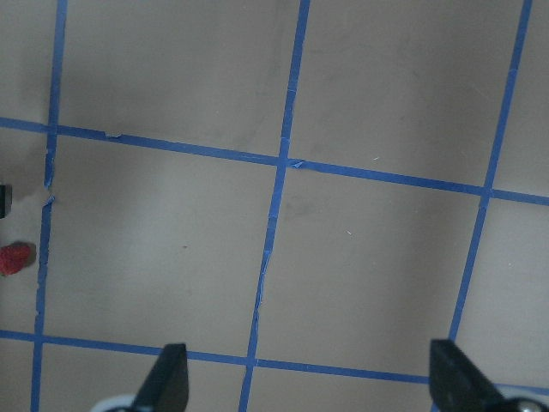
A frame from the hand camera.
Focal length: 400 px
Figure out the distance from the fingertips to the red strawberry. Measure in millimetres. -> 384
